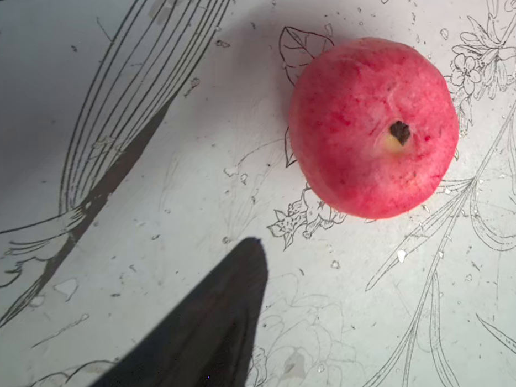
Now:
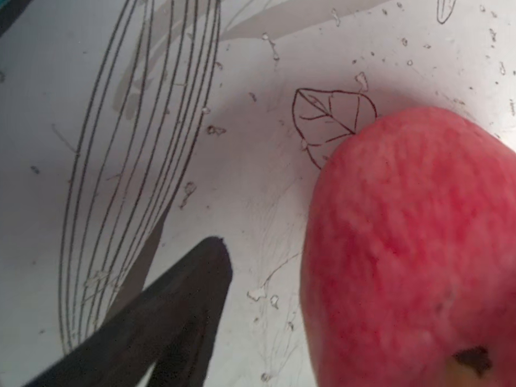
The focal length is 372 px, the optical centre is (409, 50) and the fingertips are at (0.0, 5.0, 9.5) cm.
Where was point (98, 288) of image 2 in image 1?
[103, 150]
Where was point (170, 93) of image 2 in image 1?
[194, 12]
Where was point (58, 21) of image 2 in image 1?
out of view
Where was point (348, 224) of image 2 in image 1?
[340, 66]
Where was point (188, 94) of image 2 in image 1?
[207, 15]
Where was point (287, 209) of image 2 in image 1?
[264, 110]
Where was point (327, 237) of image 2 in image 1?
[325, 75]
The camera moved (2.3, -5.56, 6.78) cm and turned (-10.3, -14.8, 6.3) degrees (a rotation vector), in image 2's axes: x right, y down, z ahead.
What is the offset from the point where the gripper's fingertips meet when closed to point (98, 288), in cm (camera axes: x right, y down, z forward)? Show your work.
In image 1: (103, 150)
Lens distortion: small
With the camera's turn undone = (103, 150) rotated by (10.3, 14.8, -6.3) degrees = (252, 94)
Disparity in y = 94 − 288 = -194 px
Pixels from centre = 94 − 50 = 44 px
Depth = (focal length × move down − pixels from centre × move ahead) ÷ disparity = (372 × (-5.56) − 44 × 6.78) ÷ (-194) = (-2068.32 − 298.32) ÷ (-194) = -2366.64 ÷ (-194) = 12.2 cm
Right of the camera ≈ -10.2 cm
Down from the camera ≈ 7.3 cm
Offset = (right, down, depth) − fingertips = (-10.2, 7.3, 12.2) − (0.0, 5.0, 9.5) = (-10.2, 2.3, 2.7) cm
Between the fingers? no
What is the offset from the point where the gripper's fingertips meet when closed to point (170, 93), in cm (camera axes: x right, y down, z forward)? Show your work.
In image 1: (194, 12)
Lens distortion: small
With the camera's turn undone = (194, 12) rotated by (10.3, 14.8, -6.3) degrees = (298, -33)
Disparity in x = 298 − 170 = 128 px
Pixels from centre = 298 − 409 = -111 px
Depth = (focal length × move right − pixels from centre × move ahead) ÷ disparity = (372 × 2.3 − (-111) × 6.78) ÷ 128 = (855.6 − (-752.58)) ÷ 128 = 1608.18 ÷ 128 = 12.6 cm
Right of the camera = (x − centre x) × depth ÷ focal length = (170 − 409) × 12.6 ÷ 372 = -8.1 cm
Down from the camera = (y − centre y) × depth ÷ focal length = (93 − 50) × 12.6 ÷ 372 = 1.5 cm
Offset = (right, down, depth) − fingertips = (-8.1, 1.5, 12.6) − (0.0, 5.0, 9.5) = (-8.1, -3.5, 3.1) cm
Between the fingers? no
